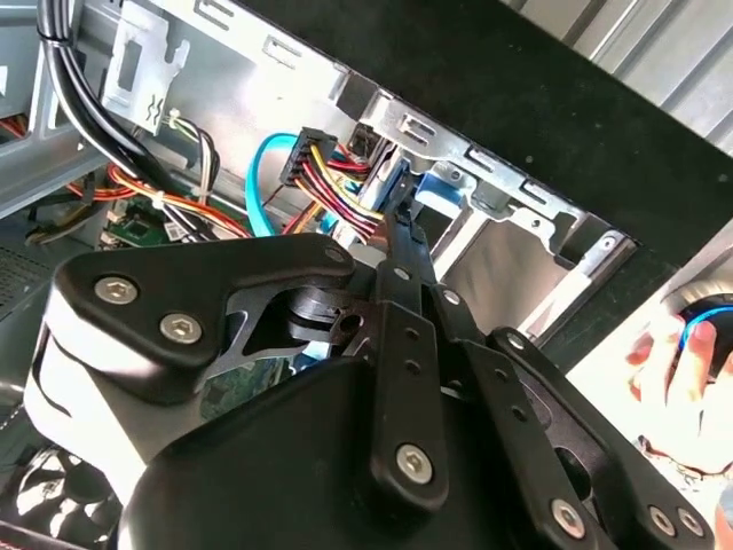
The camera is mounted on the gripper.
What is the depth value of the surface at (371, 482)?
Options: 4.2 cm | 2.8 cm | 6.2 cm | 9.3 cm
6.2 cm
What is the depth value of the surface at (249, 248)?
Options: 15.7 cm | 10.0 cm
10.0 cm
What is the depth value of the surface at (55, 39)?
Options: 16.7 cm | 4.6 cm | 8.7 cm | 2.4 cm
16.7 cm
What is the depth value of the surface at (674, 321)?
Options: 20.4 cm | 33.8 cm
33.8 cm
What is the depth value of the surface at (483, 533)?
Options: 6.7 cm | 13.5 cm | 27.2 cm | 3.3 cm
6.7 cm
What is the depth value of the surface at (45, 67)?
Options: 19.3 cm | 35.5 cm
19.3 cm
